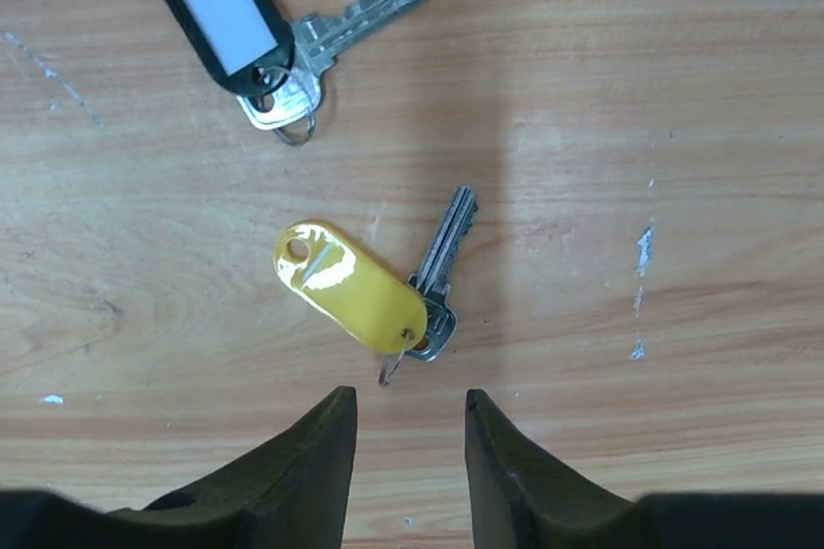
How far does the yellow-headed key at (317, 261) sit from the gripper fingertips, in inches?

1.8

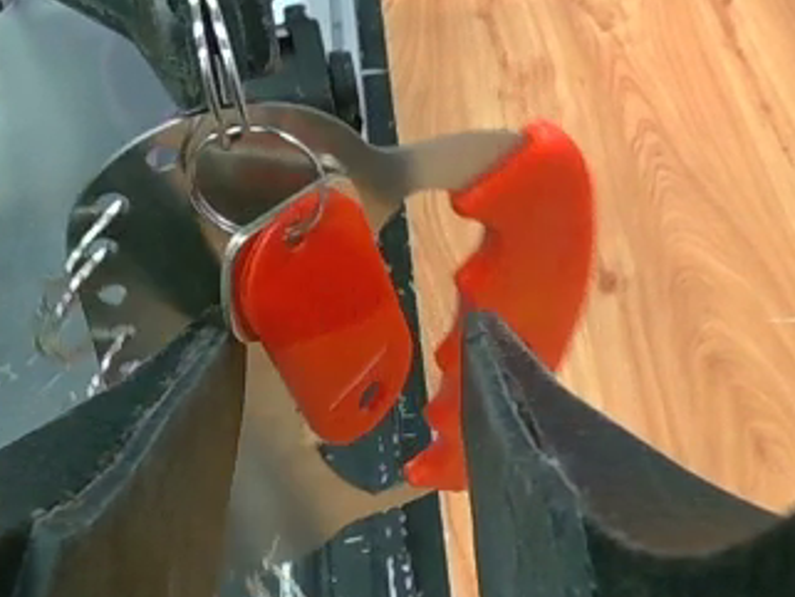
How far does the red plastic key tag at (313, 288) sit from the gripper fingertips, in inches?

1.3

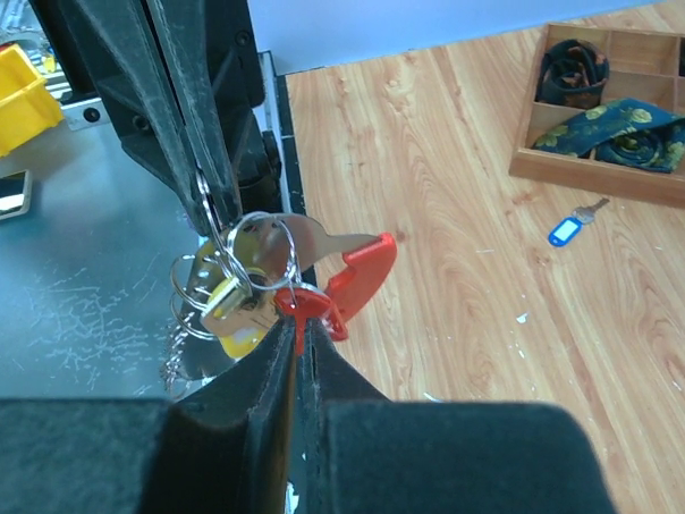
How far does the red-headed key at (311, 303) sit from the gripper fingertips, in inches?

0.4

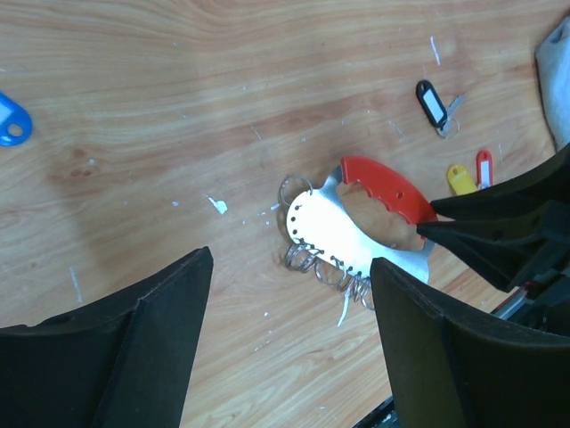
How far does the grey cloth at (553, 53) sit from the gripper fingertips, in inches?

17.4

